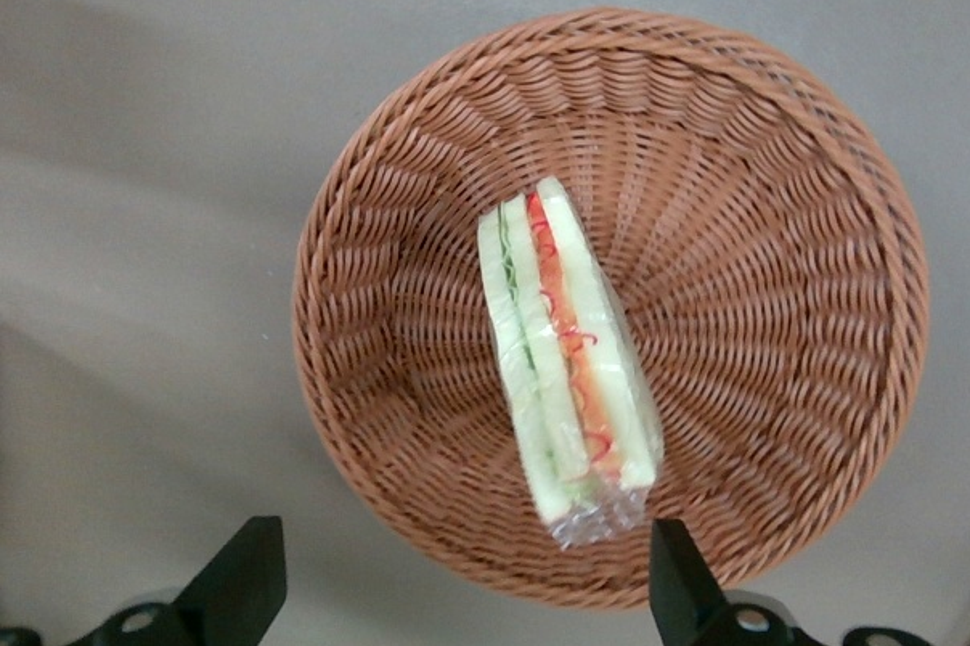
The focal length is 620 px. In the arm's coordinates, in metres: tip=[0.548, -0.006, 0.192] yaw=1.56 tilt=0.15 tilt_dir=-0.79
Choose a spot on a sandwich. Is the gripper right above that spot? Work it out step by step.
Sandwich: at (567, 360)
Spot straight below the gripper: (509, 398)
Offset right in the picture ≈ 0.024 m
Offset up in the picture ≈ 0.015 m
Picture right, in the arm's axes = (cos(yaw), sin(yaw)) = (cos(1.56), sin(1.56)) = (0.011, 1.000)
Picture up, in the arm's axes = (-sin(yaw), cos(yaw)) = (-1.000, 0.011)
Move = offset right × picture right + offset up × picture up = 0.024 × (0.011, 1.000) + 0.015 × (-1.000, 0.011) = (-0.015, 0.024) m
Goal = tip + move = (0.548, -0.006) + (-0.015, 0.024) = (0.533, 0.018) m
Distance to move = √((-0.015)² + 0.024²) = 0.028 m
Lined up (within 0.02 m)? 0.028 ≥ 0.02, so no
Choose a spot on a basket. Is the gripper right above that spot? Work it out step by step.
Basket: at (771, 177)
Spot straight below the gripper: (509, 398)
Offset right in the picture ≈ 0.118 m
Offset up in the picture ≈ 0.082 m
Picture right, in the arm's axes = (cos(yaw), sin(yaw)) = (cos(1.56), sin(1.56)) = (0.011, 1.000)
Picture up, in the arm's axes = (-sin(yaw), cos(yaw)) = (-1.000, 0.011)
Move = offset right × picture right + offset up × picture up = 0.118 × (0.011, 1.000) + 0.082 × (-1.000, 0.011) = (-0.081, 0.119) m
Goal = tip + move = (0.548, -0.006) + (-0.081, 0.119) = (0.467, 0.113) m
Distance to move = √((-0.081)² + 0.119²) = 0.144 m
Lined up (within 0.02 m)? 0.144 ≥ 0.02, so no
